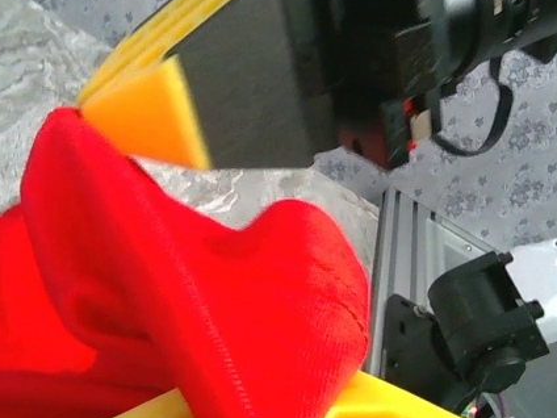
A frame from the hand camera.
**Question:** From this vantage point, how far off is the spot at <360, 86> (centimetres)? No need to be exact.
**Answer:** It's about 15 cm away.

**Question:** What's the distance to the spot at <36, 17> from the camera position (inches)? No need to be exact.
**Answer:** I'd say 24 in.

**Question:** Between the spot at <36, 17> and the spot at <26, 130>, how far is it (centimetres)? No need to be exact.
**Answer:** They're about 21 cm apart.

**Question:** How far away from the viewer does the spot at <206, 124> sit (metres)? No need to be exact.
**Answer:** The depth is 0.14 m.

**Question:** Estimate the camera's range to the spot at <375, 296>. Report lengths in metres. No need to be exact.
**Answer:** The spot at <375, 296> sits about 0.55 m away.

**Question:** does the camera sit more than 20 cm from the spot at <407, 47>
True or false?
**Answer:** false

